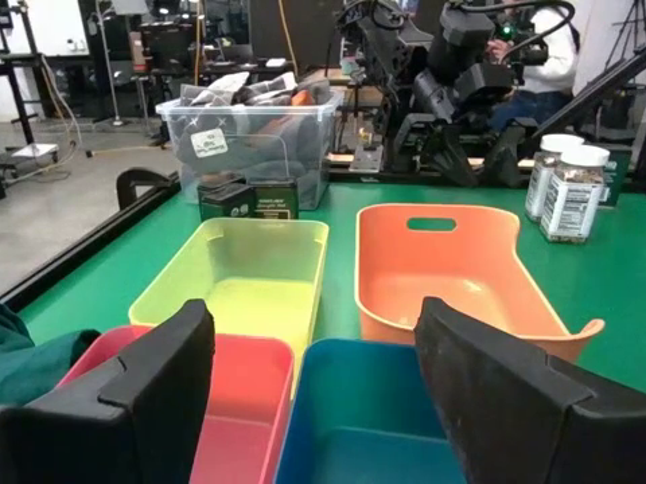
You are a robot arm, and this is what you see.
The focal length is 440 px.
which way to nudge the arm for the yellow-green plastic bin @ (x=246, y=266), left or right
left
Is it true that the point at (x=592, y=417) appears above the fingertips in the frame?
no
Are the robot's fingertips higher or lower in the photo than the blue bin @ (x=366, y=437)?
higher
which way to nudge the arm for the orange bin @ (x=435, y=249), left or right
right
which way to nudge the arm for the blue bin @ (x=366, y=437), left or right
right
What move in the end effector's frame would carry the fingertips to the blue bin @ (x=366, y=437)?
right by 1.9 inches, down by 6.1 inches and forward by 4.9 inches
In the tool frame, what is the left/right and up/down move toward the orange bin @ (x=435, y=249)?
right by 5.9 inches and down by 3.7 inches
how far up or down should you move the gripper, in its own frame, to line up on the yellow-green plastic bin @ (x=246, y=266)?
down by 4.8 inches
